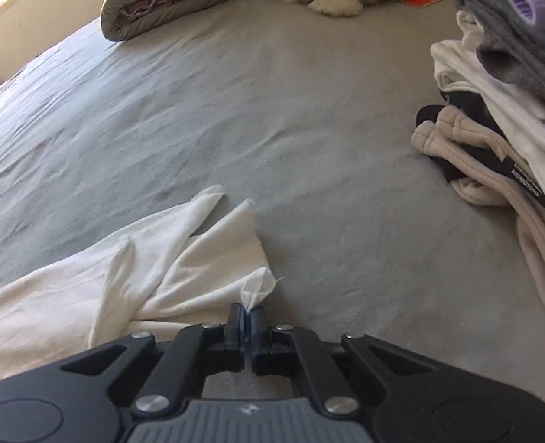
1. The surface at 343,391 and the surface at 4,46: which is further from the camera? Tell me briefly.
Looks like the surface at 4,46.
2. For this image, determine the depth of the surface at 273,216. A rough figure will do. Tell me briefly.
0.21 metres from the camera.
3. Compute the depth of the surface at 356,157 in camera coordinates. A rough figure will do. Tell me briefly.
0.22 metres, roughly.
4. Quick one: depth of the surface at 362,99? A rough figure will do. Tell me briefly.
Somewhere near 0.26 metres.
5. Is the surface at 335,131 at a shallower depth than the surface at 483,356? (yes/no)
No.
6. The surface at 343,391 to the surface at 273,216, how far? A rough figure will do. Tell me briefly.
Best guess: 0.15 metres.
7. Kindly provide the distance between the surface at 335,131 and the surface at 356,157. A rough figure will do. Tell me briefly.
It comes to 0.03 metres.
